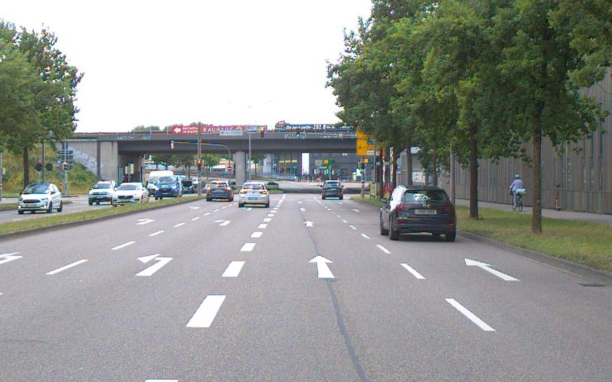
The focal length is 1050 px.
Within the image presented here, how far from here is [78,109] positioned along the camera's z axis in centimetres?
7771

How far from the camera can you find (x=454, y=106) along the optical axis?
3726 cm

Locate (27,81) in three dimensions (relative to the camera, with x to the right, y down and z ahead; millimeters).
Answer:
(-17707, -6632, 67023)

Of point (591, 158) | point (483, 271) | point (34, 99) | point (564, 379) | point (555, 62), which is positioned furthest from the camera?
point (34, 99)

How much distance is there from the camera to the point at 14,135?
2831 inches

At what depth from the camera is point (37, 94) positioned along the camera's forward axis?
3042 inches

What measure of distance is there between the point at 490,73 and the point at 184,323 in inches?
737

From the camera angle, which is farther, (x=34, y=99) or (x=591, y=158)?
(x=34, y=99)

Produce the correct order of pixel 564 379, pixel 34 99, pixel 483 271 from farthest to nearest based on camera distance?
pixel 34 99, pixel 483 271, pixel 564 379

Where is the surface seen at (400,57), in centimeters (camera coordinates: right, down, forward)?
(338, -457, 3761)

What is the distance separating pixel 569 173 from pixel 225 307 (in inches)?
1570

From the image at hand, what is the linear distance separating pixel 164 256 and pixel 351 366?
12501 millimetres

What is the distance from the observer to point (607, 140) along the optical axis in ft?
146

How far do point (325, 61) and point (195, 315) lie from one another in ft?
157

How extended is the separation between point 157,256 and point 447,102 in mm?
19173

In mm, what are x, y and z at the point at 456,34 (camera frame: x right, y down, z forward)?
(4065, -4029, 28428)

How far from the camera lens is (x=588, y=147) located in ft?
155

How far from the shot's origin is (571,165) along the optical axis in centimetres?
5008

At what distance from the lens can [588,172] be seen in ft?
156

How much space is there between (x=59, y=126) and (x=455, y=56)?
166 feet

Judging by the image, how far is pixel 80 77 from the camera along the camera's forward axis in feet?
256
